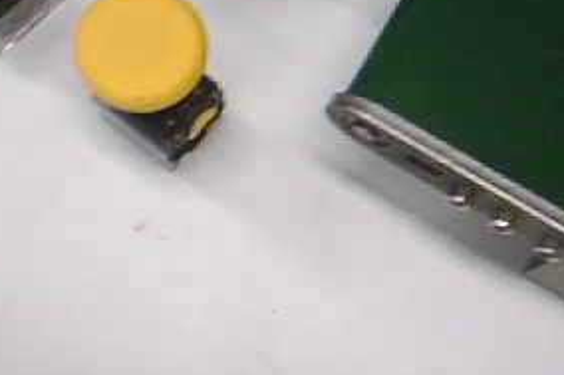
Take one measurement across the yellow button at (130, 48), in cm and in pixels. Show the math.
Real span ≈ 3.7 cm
Endpoints: (76, 48), (207, 48)
Span in the image = 207 − 76 = 131 px
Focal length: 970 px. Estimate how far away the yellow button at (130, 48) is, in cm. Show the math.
Depth = focal length × real span / span in the image = 970 × 3.7 / 131 = 27.4 cm
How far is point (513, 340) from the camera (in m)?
0.33
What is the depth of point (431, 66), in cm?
28.2
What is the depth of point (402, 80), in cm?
28.0
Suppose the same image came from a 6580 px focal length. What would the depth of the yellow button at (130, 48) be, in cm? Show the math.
Depth = focal length × real span / span in the image = 6580 × 3.7 / 131 = 185.8 cm
